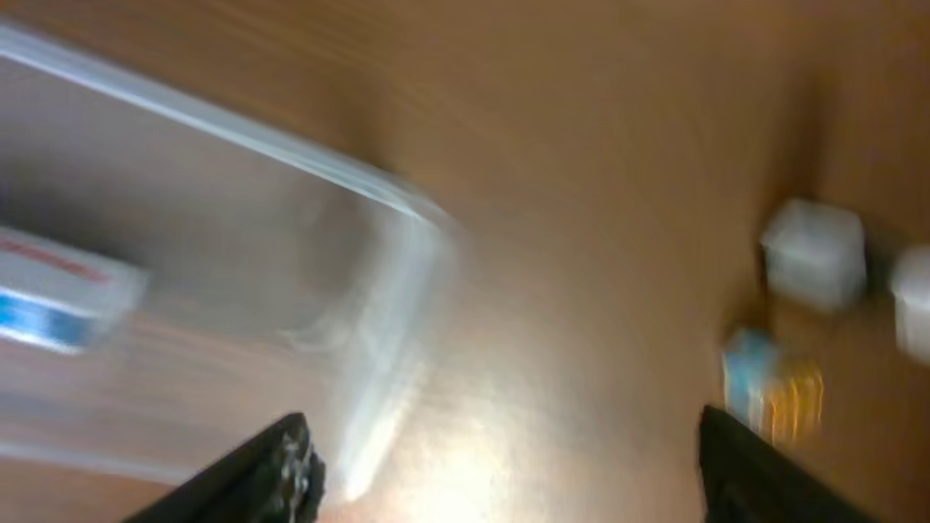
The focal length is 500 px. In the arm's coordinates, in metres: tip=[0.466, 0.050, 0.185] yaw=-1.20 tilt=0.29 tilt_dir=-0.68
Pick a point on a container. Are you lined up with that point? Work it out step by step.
Container: at (283, 242)
Spot straight below the gripper: (400, 225)
Offset right in the image ~ -0.061 m
Offset up in the image ~ -0.006 m
Image right, in the arm's axes = (cos(yaw), sin(yaw)) = (cos(-1.20), sin(-1.20)) = (0.362, -0.932)
Image up, in the arm's axes = (-sin(yaw), cos(yaw)) = (0.932, 0.362)
Move = offset right * image right + offset up * image up = -0.061 * (0.362, -0.932) + (-0.006) * (0.932, 0.362) = (-0.028, 0.055) m
New position = tip + move = (0.466, 0.050) + (-0.028, 0.055) = (0.438, 0.105) m
Distance to move = sqrt((-0.028)**2 + 0.055**2) = 0.062 m
Lined up (within 0.02 m)? 0.062 >= 0.02, so no
